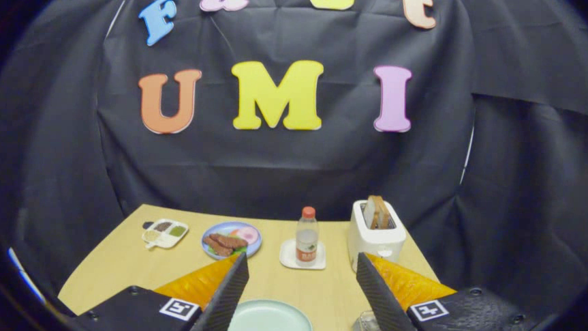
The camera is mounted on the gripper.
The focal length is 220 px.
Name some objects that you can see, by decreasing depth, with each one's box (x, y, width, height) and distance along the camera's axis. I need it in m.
- colorful foam letter: [374, 66, 38, 66], 0.798 m
- colorful foam letter: [232, 60, 92, 70], 0.780 m
- colorful foam letter: [139, 69, 63, 65], 0.732 m
- bread slice: [375, 196, 15, 33], 0.549 m
- clear plastic bottle: [296, 206, 22, 59], 0.525 m
- white toaster: [347, 200, 60, 72], 0.472 m

